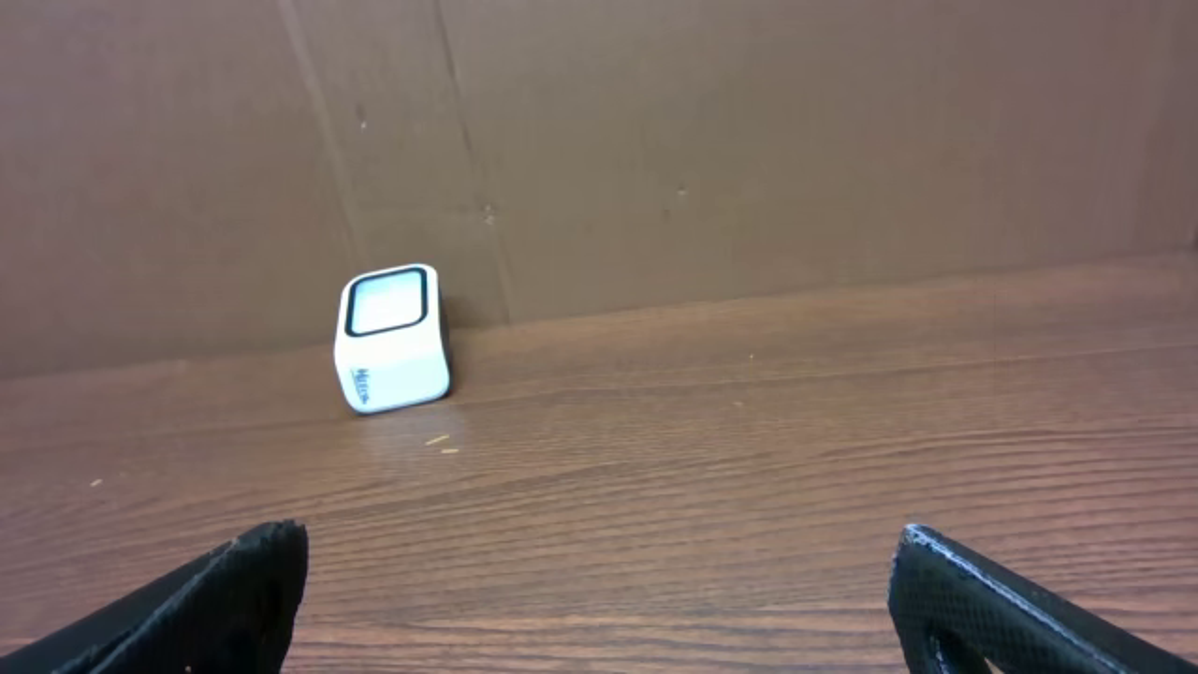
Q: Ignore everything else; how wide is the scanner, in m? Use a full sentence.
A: Measured across, the scanner comes to 0.09 metres.
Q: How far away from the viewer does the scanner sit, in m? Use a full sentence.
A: The camera is separated from the scanner by 0.51 metres.
